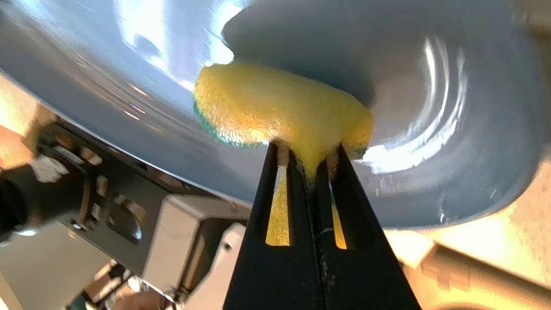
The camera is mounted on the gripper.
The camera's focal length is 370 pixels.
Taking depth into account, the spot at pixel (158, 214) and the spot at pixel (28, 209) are 0.144m apart.
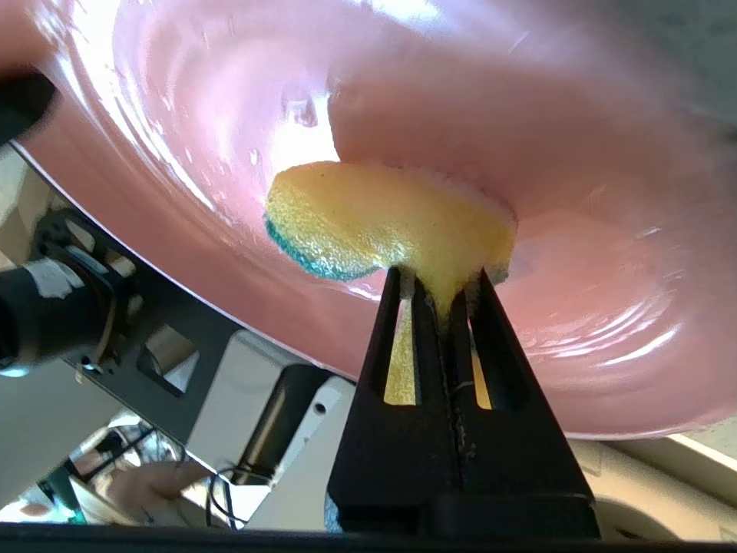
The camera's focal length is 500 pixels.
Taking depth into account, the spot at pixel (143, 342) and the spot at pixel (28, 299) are 0.100m apart.
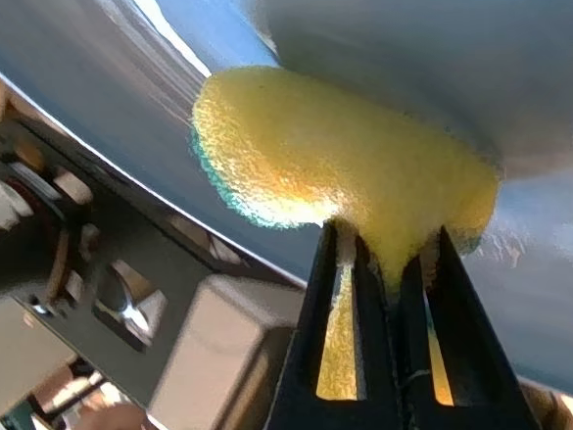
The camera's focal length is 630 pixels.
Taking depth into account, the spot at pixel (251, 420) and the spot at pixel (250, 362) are 0.052m apart.
